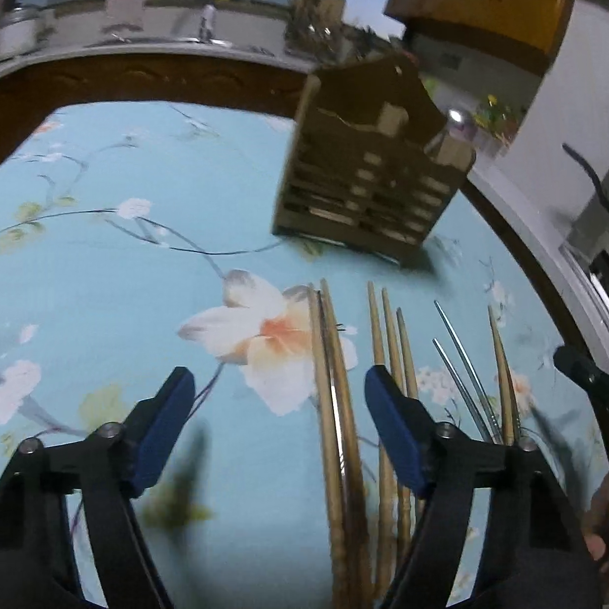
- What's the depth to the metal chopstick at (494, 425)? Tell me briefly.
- About 18.7 cm.
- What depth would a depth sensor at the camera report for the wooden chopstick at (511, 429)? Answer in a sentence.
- It's roughly 18.3 cm from the lens.
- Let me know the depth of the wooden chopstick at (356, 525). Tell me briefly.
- Looks like 12.7 cm.
